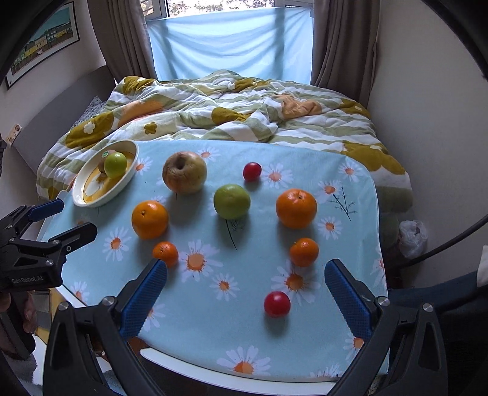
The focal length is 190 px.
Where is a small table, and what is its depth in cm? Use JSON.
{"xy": [195, 365], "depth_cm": 16.5}
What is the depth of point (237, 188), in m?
0.255
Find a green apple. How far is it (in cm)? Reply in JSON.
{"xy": [115, 164], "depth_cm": 30.5}
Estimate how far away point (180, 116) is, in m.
0.743
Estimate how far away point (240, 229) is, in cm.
27.0
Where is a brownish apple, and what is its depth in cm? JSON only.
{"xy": [184, 172], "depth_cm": 26.5}
